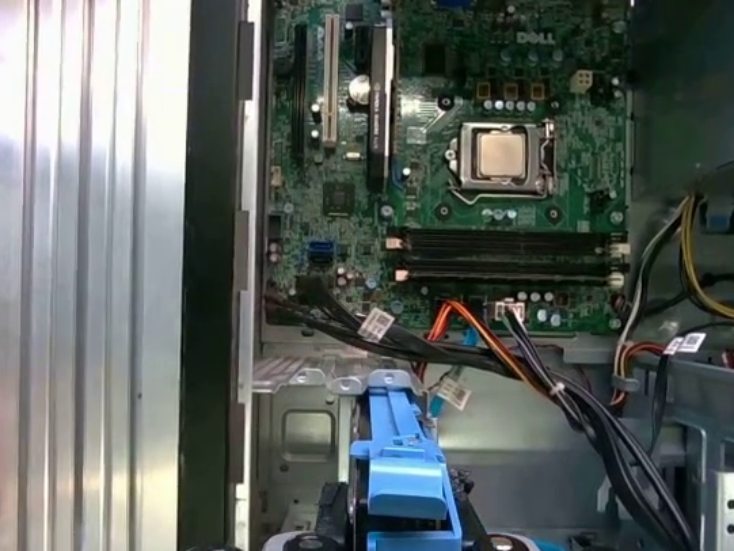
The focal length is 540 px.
The scene depth at the spot at pixel <46, 477> is 0.371m.
The scene depth at the spot at pixel <717, 27> is 0.296m.
The scene depth at the spot at pixel <683, 485> is 0.361m.
The scene depth at the spot at pixel <658, 506> is 0.272m.
The scene depth at the spot at pixel <238, 430> is 0.208m.
The scene depth at the spot at pixel <478, 183> is 0.366m.
Between the spot at pixel <717, 27> and the spot at pixel <683, 485>, the distance is 0.287m.
The spot at pixel <80, 268> has a depth from the camera of 0.379m.
